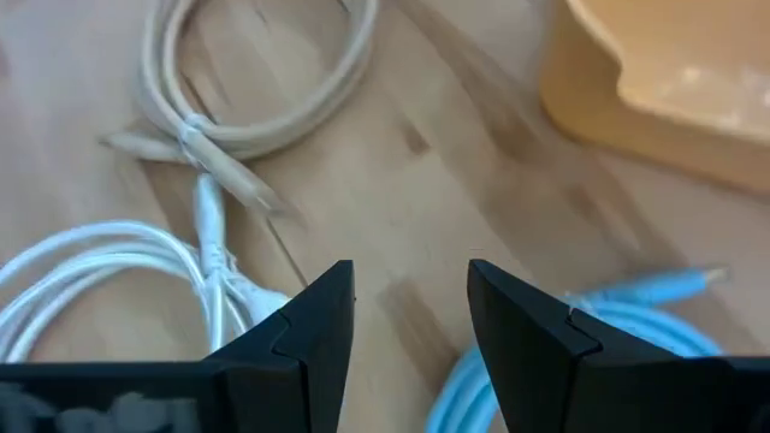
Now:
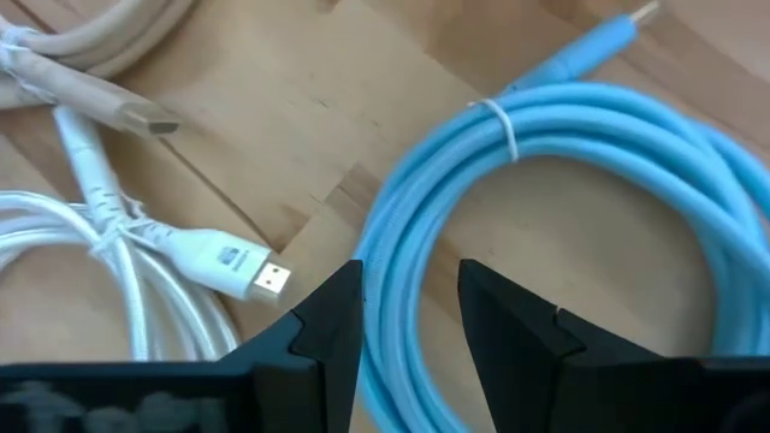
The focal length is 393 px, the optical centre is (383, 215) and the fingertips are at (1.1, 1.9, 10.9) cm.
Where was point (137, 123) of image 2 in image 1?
[261, 206]
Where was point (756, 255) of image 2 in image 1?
out of view
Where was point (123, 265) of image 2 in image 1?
[215, 307]
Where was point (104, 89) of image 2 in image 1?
[246, 175]
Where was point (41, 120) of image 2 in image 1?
[184, 179]
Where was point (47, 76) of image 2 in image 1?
[210, 155]
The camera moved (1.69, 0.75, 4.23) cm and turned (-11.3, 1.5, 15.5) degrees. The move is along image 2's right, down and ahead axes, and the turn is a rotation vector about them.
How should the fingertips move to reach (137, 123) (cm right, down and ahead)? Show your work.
Match in image 1: (261, 206)
Lens distortion: small
With the camera's turn undone = (261, 206) rotated by (11.3, -1.5, -15.5) degrees = (239, 163)
Shift in x = 239 − 137 = 102 px
Pixels from centre = 239 − 383 = -144 px
Depth = (focal length × move right − pixels from centre × move ahead) / shift = (393 × 1.69 − (-144) × 4.23) / 102 = (664.17 − (-609.12)) / 102 = 1273.29 / 102 = 12.5 cm
Right of the camera = (x − centre x) × depth / focal length = (137 − 383) × 12.5 / 393 = -7.8 cm
Down from the camera = (y − centre y) × depth / focal length = (123 − 215) × 12.5 / 393 = -2.9 cm
Offset = (right, down, depth) − fingertips = (-7.8, -2.9, 12.5) − (1.1, 1.9, 10.9) = (-8.9, -4.8, 1.6) cm
Is that point where the fingertips would close? no
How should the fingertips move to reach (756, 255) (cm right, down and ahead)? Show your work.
Match in image 1: out of view, so can't triangulate
Depth by eye ≈ 10.3 cm
Right of the camera = (x − centre x) × depth / focal length = (756 − 383) × 10.3 / 393 = 9.8 cm
Down from the camera = (y − centre y) × depth / focal length = (255 − 215) × 10.3 / 393 = 1.0 cm
Offset = (right, down, depth) − fingertips = (9.8, 1.0, 10.3) − (1.1, 1.9, 10.9) = (8.7, -0.9, -0.6) cm
Is that point where the fingertips would close? no
